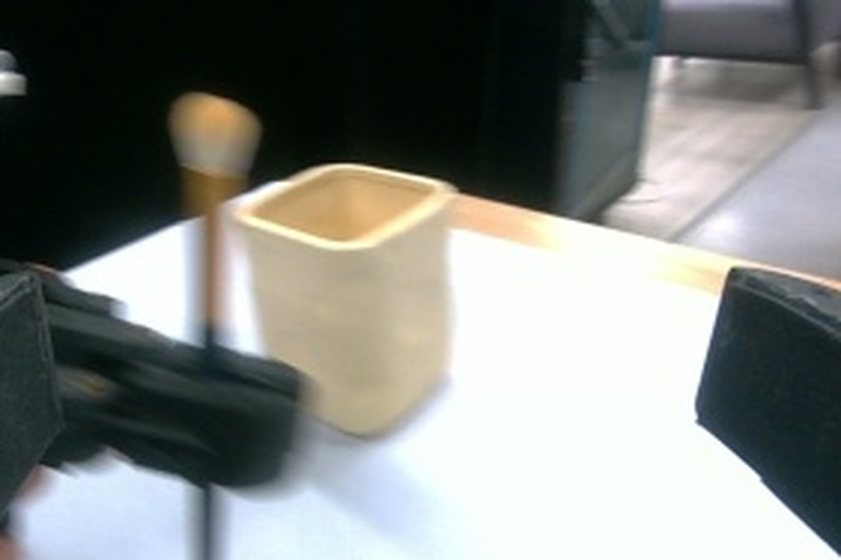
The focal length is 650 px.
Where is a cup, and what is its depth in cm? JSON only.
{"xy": [347, 296], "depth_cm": 27.6}
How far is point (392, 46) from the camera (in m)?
1.320
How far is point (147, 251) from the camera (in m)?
0.542
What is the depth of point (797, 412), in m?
0.076
